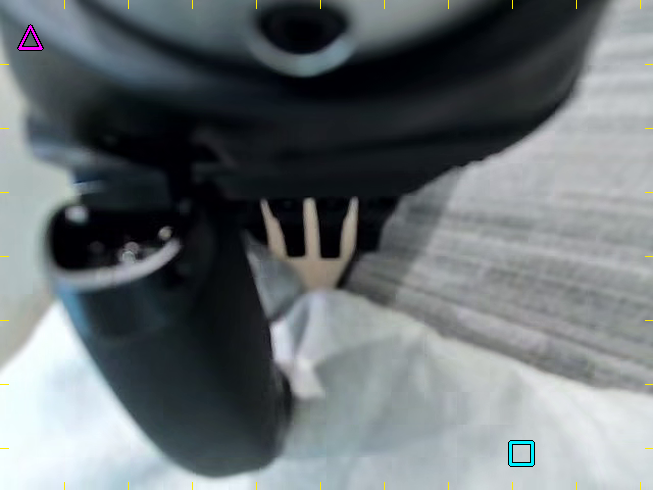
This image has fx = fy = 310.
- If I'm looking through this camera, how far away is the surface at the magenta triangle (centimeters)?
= 3.9
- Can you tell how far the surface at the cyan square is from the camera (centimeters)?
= 13.7
